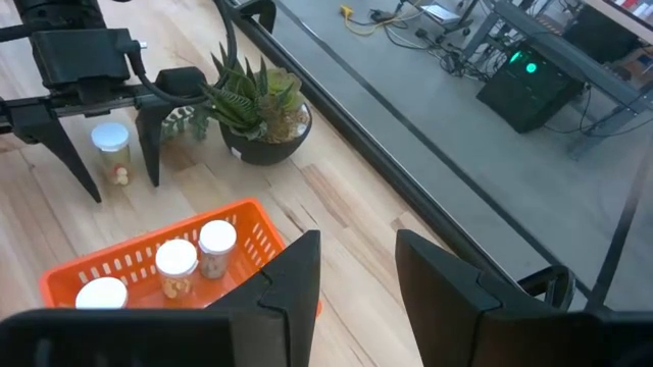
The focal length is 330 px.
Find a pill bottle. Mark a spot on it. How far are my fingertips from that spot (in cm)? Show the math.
Where the fingertips would meet: pixel (359, 241), depth ≈ 10.9 cm
Pill bottle: pixel (218, 230), depth ≈ 25.1 cm
Ahead = object depth - fingertip depth = 25.1 - 10.9 = 14.2 cm
Right of the fingertips ≈ -9.3 cm
Down from the fingertips ≈ 1.6 cm
Straight-line distance = √(ahead² + right² + down²) = √(14.2² + (-9.3)² + 1.6²) = 17.0 cm
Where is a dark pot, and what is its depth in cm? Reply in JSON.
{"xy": [259, 153], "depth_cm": 34.9}
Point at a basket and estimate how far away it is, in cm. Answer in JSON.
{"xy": [123, 261], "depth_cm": 23.6}
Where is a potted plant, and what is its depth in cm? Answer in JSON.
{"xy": [257, 106], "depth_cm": 30.5}
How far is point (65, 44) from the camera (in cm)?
24.2
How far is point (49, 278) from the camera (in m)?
0.203
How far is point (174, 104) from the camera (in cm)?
30.7
